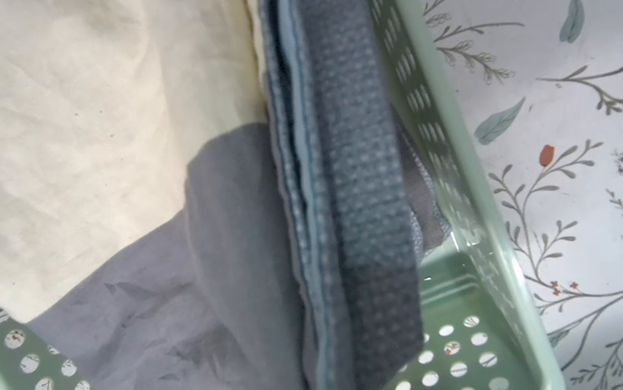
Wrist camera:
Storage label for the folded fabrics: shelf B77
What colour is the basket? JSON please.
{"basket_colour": "green"}
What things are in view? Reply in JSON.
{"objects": ["folded cloths", "basket with holes", "leaf-patterned surface"]}
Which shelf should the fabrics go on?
The fabrics should go on shelf B77.
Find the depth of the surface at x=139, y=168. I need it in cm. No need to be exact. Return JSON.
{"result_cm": 14}
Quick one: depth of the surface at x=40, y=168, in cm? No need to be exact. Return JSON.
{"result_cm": 14}
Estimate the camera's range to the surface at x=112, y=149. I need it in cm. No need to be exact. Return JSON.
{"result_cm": 14}
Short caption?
Folded fabrics in a plastic basket
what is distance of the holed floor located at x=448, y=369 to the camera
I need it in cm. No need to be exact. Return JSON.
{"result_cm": 18}
